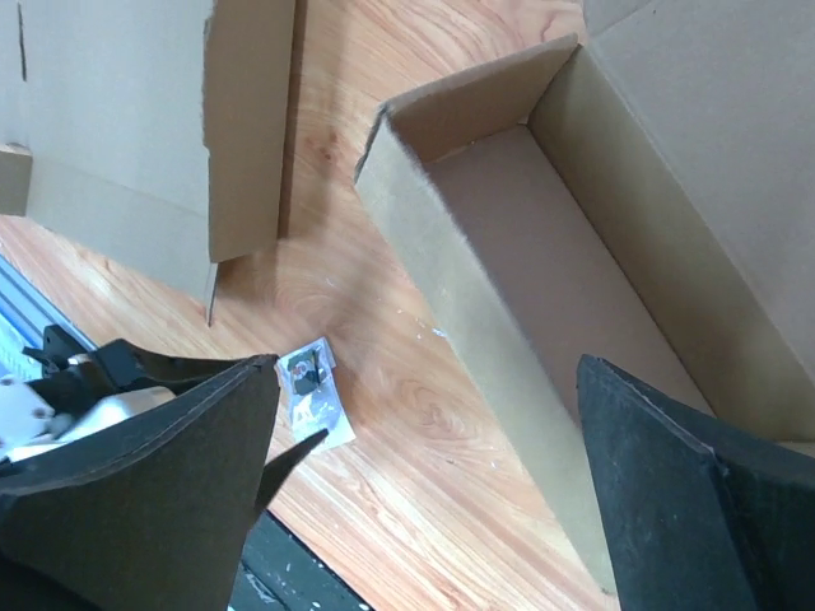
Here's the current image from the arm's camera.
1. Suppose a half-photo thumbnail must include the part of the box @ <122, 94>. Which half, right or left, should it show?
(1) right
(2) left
2
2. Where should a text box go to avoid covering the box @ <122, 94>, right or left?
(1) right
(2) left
1
